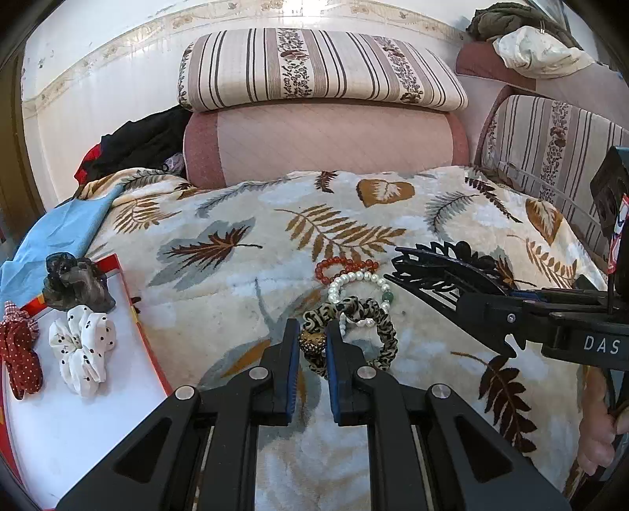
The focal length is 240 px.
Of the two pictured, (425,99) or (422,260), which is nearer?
(422,260)

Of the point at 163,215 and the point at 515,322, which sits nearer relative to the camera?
the point at 515,322

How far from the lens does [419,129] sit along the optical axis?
1.724ft

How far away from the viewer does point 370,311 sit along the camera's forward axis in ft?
0.414

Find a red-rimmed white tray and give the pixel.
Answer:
[70,424]

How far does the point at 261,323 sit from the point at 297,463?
123 mm

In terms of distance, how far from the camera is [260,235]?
1.026ft

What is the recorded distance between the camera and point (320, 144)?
1.665 feet

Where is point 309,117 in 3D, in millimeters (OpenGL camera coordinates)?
(-8, 331, -478)

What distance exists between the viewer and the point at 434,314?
21.3 centimetres

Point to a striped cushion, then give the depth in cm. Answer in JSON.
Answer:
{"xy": [318, 71], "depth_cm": 39.7}

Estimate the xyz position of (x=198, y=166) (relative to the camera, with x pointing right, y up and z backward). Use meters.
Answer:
(-0.271, 0.228, -0.492)

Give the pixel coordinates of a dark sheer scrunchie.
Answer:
(73, 280)

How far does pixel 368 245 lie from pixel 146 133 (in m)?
0.678

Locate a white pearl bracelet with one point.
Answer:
[355,276]

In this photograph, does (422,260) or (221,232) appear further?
(221,232)

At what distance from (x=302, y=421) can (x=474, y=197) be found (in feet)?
1.725

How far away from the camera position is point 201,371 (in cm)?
16.7

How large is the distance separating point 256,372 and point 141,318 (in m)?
0.201

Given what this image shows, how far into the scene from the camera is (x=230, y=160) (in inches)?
19.24

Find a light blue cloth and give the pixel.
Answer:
(59,232)

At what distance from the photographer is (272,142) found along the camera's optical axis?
48.9 cm

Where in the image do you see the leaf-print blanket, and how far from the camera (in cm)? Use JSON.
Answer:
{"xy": [244, 290], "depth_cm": 23.4}
